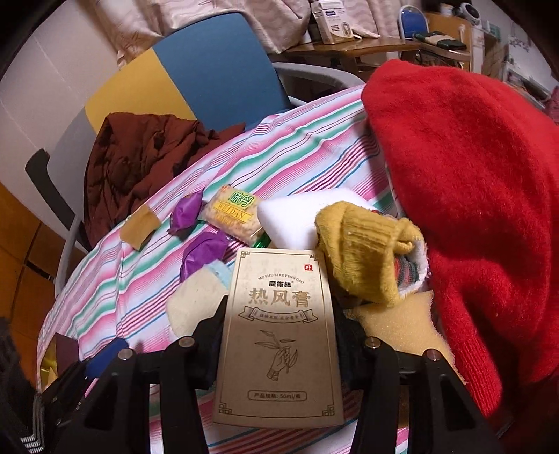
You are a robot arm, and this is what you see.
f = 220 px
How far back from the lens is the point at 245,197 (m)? 0.230 meters
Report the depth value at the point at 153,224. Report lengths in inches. 10.7 inches
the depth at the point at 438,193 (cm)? 11.5 centimeters
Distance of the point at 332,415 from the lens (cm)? 6.0 centimeters
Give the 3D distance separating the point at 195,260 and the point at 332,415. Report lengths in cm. 16.8 centimeters
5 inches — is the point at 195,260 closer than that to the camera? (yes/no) no
